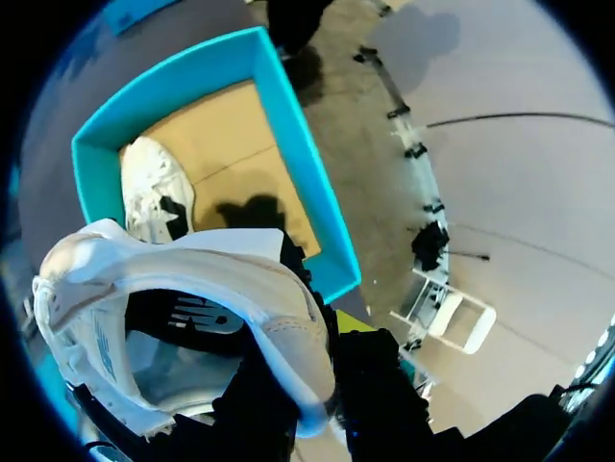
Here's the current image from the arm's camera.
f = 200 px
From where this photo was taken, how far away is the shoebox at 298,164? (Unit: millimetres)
Approximately 263 mm.
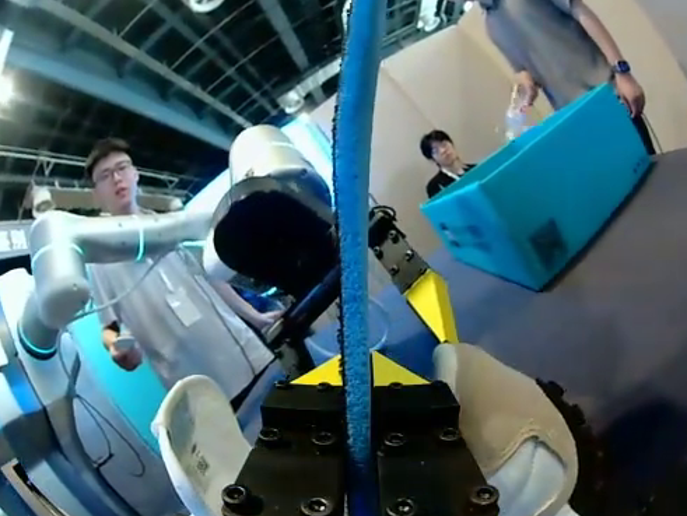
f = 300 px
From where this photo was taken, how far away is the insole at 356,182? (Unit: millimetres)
Approximately 64 mm.
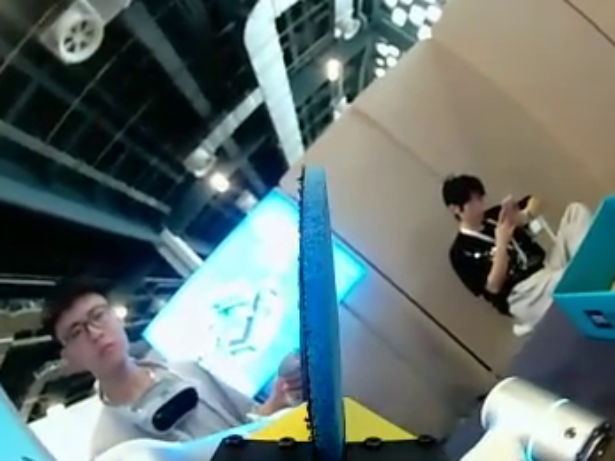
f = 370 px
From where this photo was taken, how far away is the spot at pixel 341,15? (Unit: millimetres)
Approximately 6272 mm.
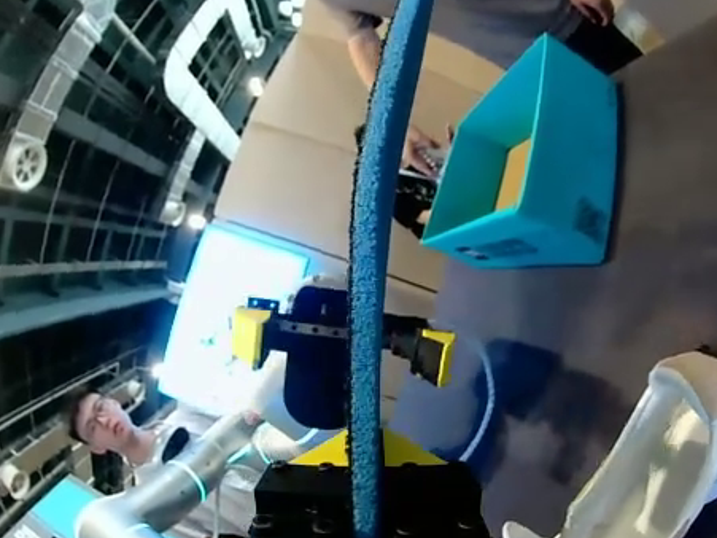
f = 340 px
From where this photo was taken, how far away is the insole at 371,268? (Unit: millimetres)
Approximately 68 mm.
